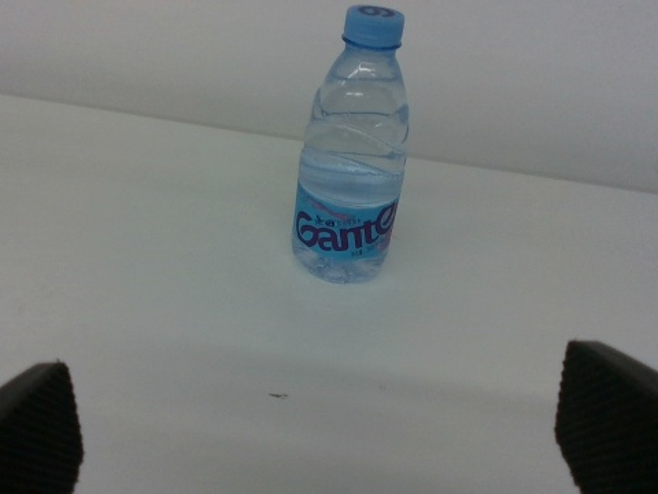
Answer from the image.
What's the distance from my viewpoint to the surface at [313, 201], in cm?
36.0 centimeters.
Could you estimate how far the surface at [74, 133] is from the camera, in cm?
52.7 centimeters.
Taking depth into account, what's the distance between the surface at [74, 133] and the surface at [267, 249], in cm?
23.1 centimeters.
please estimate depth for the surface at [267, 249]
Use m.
0.420 meters.
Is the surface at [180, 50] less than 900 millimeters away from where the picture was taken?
Yes.
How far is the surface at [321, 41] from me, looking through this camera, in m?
0.576 meters.
